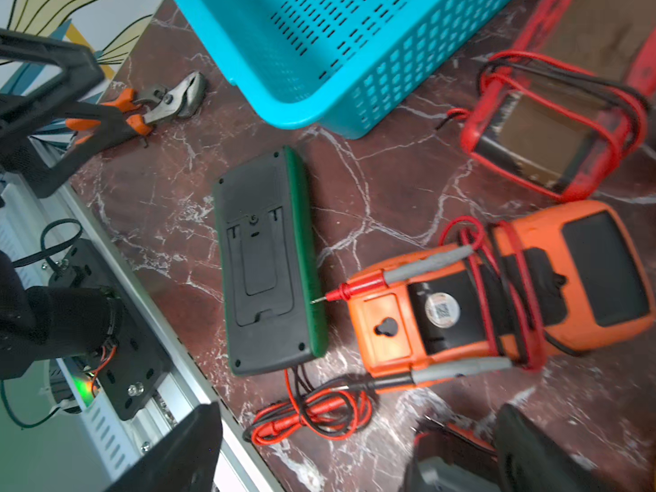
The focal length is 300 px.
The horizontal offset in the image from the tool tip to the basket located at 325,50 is 29 mm to the left.
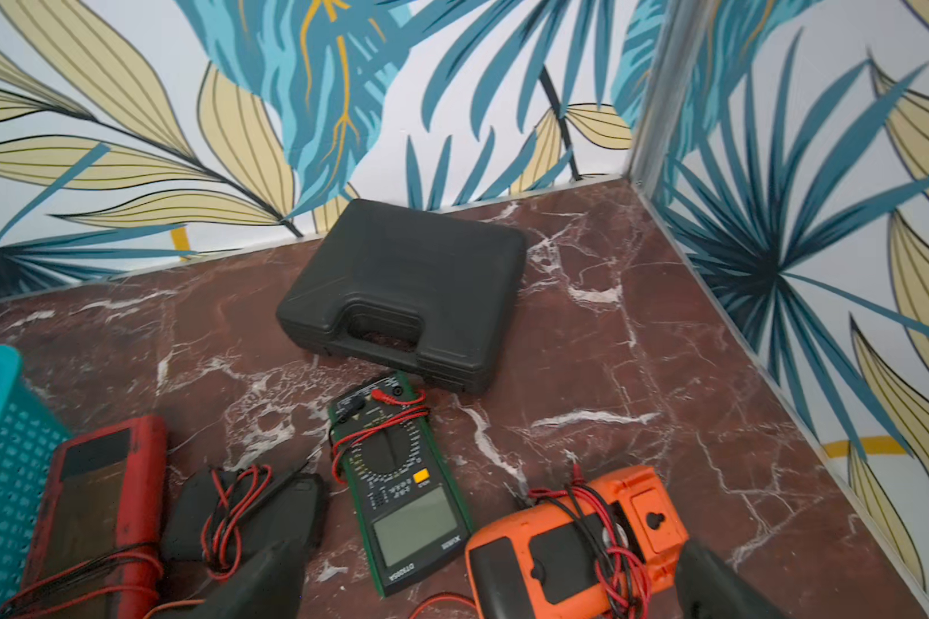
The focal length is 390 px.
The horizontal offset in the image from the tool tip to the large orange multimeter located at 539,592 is 39 mm to the right.
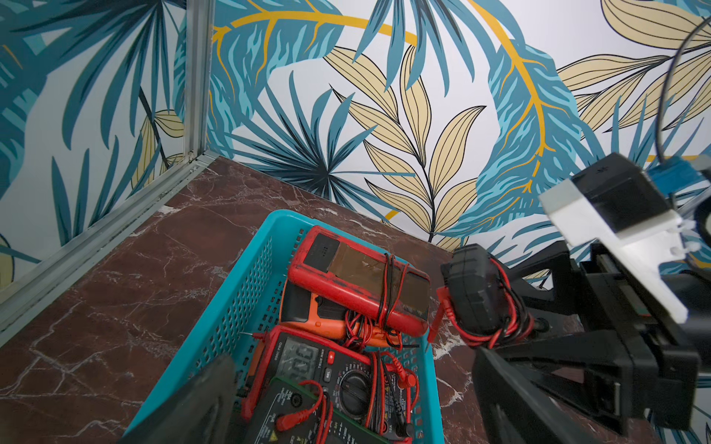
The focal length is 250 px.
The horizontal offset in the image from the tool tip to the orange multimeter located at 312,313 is 54 mm to the left.
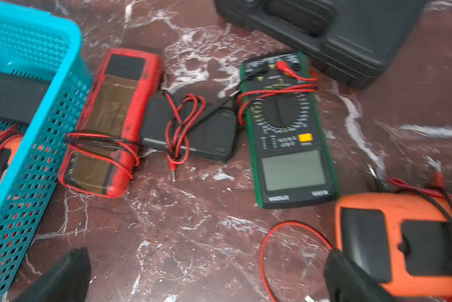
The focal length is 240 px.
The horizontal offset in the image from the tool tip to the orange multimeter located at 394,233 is 164 mm to the right.
